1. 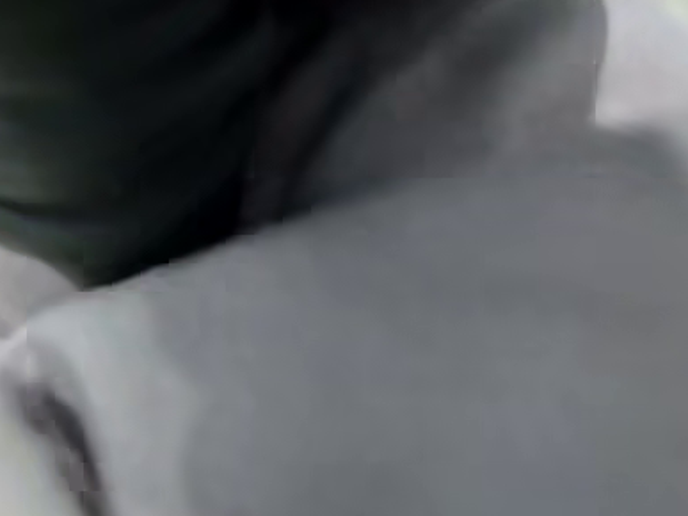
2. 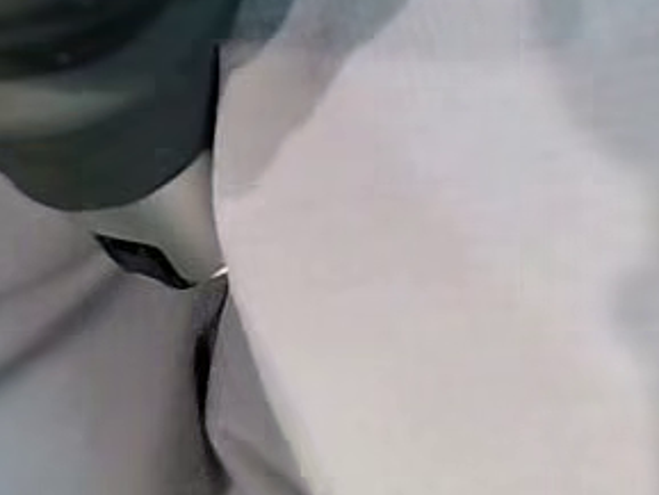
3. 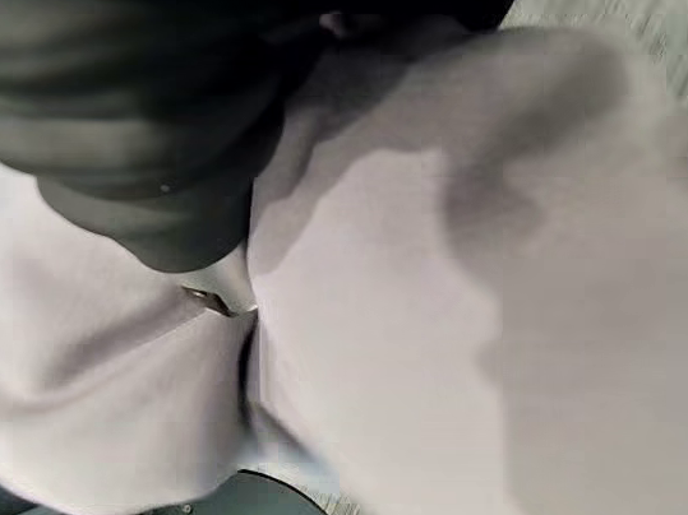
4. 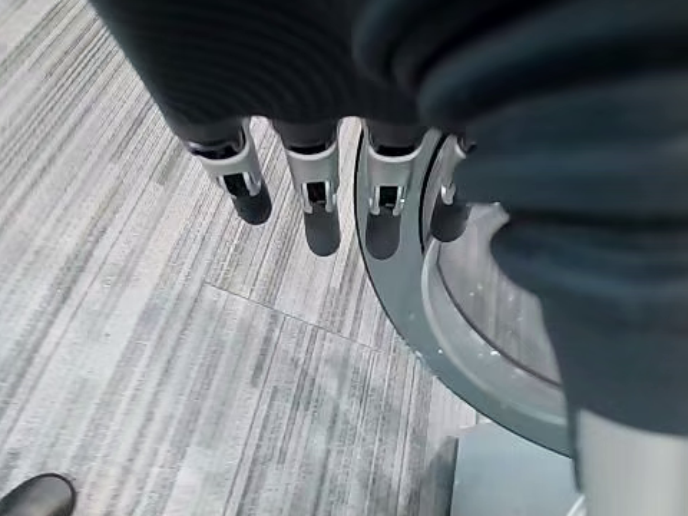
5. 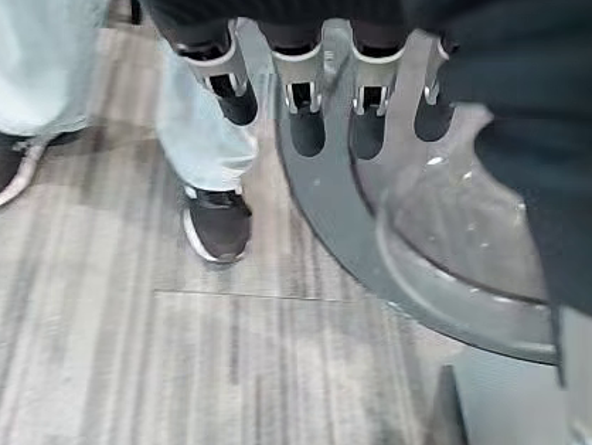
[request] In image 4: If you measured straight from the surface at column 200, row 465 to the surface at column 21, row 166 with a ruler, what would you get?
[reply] About 433mm.
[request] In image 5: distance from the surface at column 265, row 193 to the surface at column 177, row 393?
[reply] About 330mm.
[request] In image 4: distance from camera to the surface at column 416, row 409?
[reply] About 675mm.
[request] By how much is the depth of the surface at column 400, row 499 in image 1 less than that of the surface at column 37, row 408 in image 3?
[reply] 26mm.
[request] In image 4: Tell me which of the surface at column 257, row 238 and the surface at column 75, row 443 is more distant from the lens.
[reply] The surface at column 257, row 238.
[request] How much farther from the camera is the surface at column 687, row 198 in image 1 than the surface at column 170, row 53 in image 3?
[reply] 49mm.
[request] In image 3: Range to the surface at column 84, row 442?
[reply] About 91mm.
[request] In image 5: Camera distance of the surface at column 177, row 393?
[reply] About 546mm.
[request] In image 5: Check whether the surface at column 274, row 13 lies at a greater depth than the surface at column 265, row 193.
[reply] No.
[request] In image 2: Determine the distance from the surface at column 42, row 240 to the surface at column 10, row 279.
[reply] About 8mm.
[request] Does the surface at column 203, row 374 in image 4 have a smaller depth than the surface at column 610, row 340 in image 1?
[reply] No.
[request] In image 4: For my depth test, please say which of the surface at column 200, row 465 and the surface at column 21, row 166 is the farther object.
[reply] The surface at column 21, row 166.
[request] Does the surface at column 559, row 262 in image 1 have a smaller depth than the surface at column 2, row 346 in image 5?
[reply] Yes.
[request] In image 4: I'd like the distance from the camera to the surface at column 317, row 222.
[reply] About 167mm.
